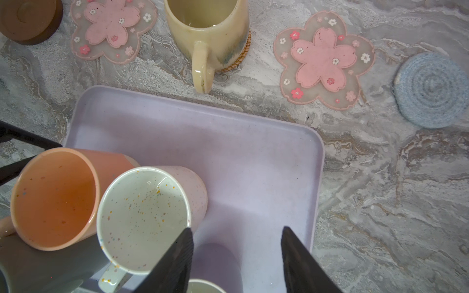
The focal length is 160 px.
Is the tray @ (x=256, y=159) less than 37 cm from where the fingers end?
yes
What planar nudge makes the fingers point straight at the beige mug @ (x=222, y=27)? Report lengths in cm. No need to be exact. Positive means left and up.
[1, 11]
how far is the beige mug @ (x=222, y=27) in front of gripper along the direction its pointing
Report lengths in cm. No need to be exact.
14
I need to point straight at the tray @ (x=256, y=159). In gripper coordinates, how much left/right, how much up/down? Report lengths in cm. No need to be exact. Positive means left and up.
[-3, -4]
